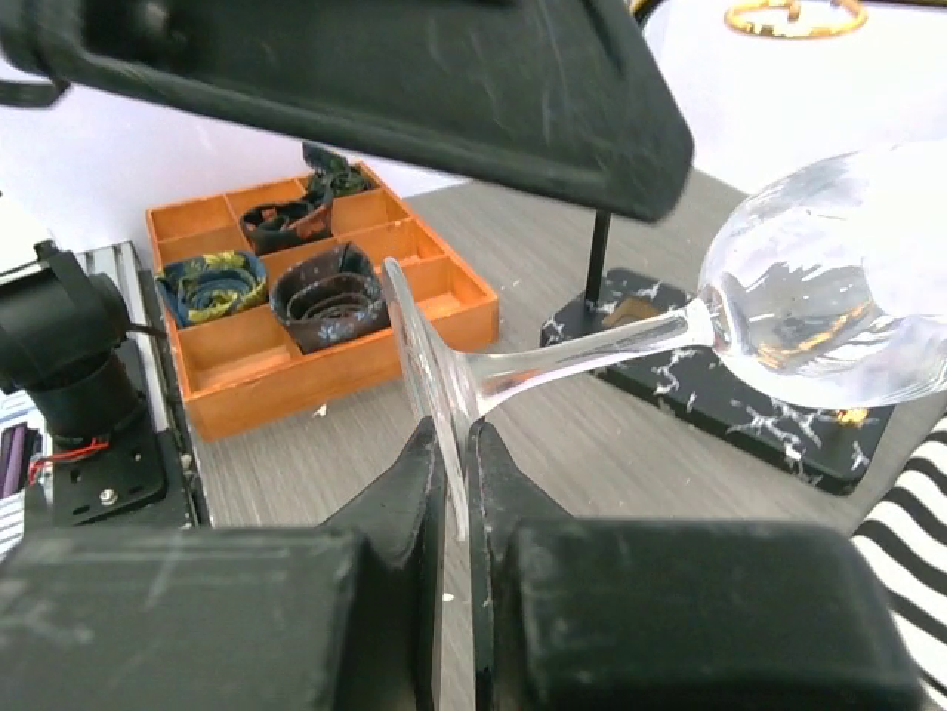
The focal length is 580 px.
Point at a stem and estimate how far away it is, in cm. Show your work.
Pixel: (500, 376)
Opposite edges: (478, 386), (710, 319)
Apparent span = √((710 − 478)² + (386 − 319)²) = 241 px
Actual span ≈ 6.3 cm
Depth = focal length × actual span / apparent span = 580 × 6.3 / 241 = 15.2 cm
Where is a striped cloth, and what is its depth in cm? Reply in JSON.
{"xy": [903, 536], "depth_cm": 35.3}
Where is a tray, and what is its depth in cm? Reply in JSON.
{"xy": [268, 376], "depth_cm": 43.4}
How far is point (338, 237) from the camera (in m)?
0.58
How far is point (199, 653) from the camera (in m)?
0.03
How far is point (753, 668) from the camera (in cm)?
2.9
